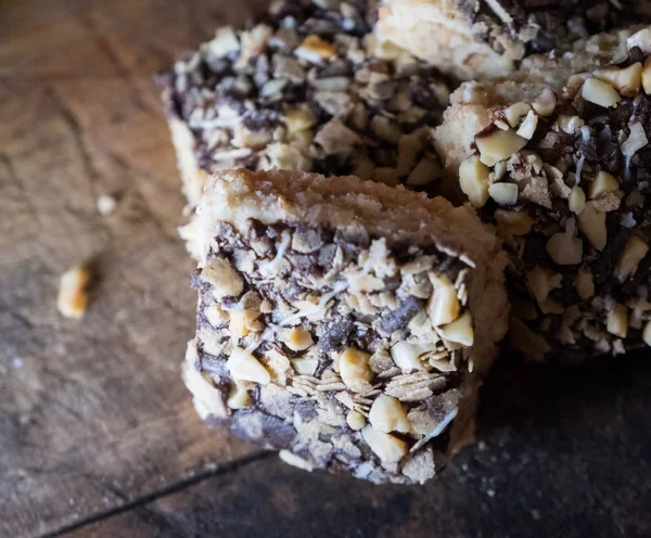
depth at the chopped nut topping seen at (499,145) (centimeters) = 15.7
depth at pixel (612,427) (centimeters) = 17.9
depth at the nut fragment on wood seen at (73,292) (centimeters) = 19.5
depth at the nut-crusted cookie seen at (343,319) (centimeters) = 15.4
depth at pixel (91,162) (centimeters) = 21.1
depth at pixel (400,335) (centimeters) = 15.3
